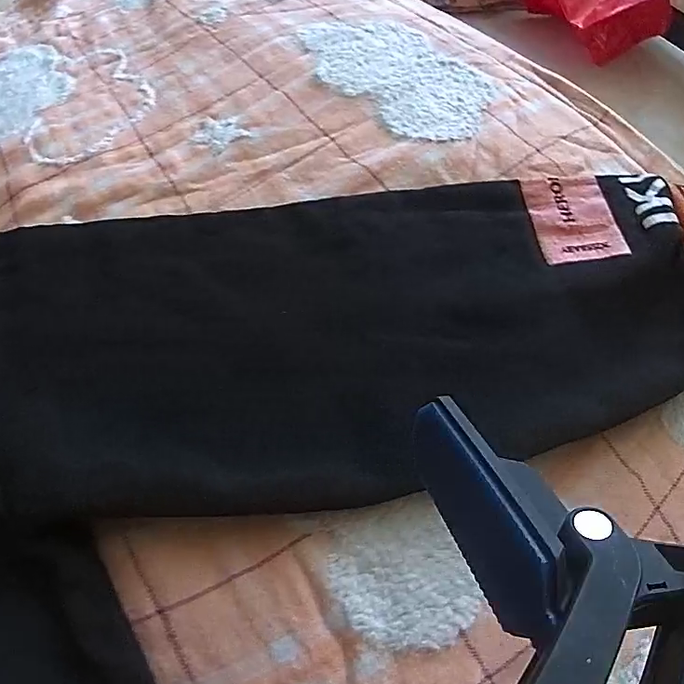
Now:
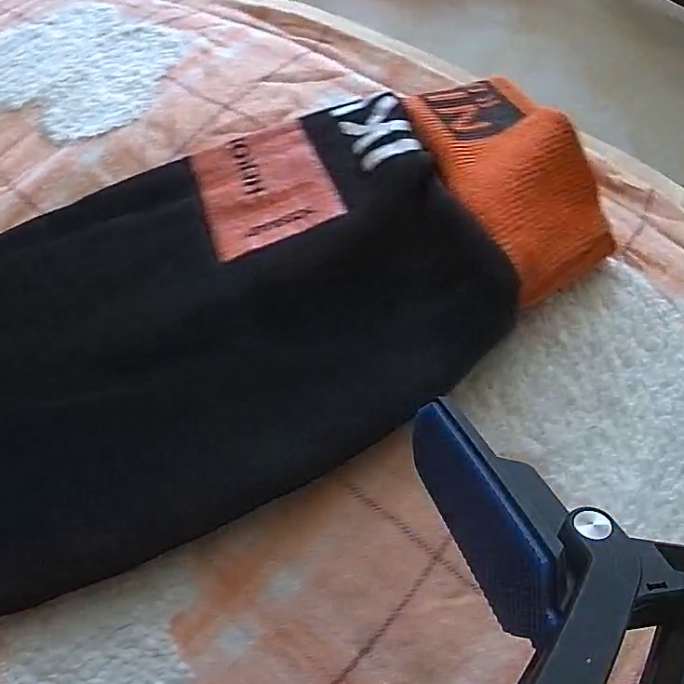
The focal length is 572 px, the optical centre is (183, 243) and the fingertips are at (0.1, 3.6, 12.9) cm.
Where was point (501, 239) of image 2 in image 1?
out of view
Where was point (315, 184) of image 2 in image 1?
[609, 228]
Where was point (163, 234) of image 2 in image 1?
[501, 233]
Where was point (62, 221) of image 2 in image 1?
[415, 200]
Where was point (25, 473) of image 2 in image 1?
[385, 389]
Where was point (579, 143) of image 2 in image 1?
out of view
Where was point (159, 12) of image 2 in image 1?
[466, 53]
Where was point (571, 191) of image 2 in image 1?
out of view
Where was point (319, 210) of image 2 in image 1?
[612, 246]
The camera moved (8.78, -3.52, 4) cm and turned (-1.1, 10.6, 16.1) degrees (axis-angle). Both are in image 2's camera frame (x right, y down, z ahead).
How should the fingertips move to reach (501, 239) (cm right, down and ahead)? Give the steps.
In image 1: out of view, so can't triangulate
Depth ≈ 13.6 cm
Right of the camera ≈ 8.5 cm
Down from the camera ≈ -0.1 cm
From the fingertips = (right, down, depth) - fingertips = (8.5, -0.1, 13.6) - (0.1, 3.6, 12.9) = (8.4, -3.7, 0.7) cm
Between the fingers? no
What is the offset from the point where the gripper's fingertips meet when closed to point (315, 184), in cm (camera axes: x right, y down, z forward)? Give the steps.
In image 1: (609, 228)
Lens distortion: too large to triangulate
Depth ≈ 17.6 cm
Right of the camera = (x - centre x) * depth / focal length = (315 - 183) * 17.6 / 572 = 4.1 cm
Down from the camera = (y - centre y) * depth / focal length = (184 - 243) * 17.6 / 572 = -1.8 cm
From the fingertips = (right, down, depth) - fingertips = (4.1, -1.8, 17.6) - (0.1, 3.6, 12.9) = (4.0, -5.4, 4.7) cm
Between the fingers? no
